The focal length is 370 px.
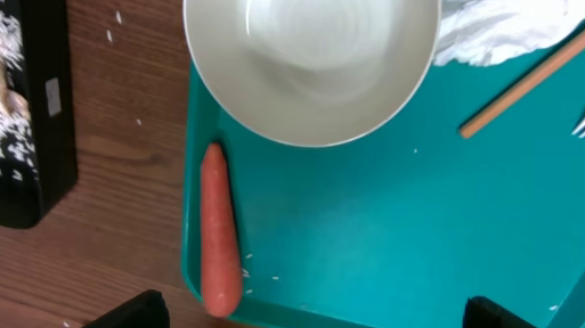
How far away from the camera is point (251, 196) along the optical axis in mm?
268

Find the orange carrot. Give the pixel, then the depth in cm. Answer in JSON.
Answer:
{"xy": [220, 230], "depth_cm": 26.0}

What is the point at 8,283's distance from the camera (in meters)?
0.351

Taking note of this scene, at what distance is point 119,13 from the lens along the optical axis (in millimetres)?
238

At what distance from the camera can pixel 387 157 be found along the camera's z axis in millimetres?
238

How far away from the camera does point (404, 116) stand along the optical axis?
0.226 meters

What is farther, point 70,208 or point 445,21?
point 70,208

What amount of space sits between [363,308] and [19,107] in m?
0.290

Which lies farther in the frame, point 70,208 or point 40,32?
point 70,208

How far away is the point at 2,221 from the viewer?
26.4 centimetres

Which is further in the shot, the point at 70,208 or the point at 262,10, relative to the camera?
the point at 70,208

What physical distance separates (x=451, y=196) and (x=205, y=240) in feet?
0.563

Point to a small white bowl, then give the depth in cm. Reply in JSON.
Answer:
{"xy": [314, 52], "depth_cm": 21.7}

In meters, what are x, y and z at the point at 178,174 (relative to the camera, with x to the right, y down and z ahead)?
(-0.083, 0.008, 0.276)

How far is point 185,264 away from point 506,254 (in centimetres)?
23.6

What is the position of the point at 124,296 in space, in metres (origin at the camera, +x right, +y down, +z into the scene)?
(-0.149, 0.119, 0.334)

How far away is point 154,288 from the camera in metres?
0.325

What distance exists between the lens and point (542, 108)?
0.209 meters

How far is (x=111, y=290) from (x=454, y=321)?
295mm
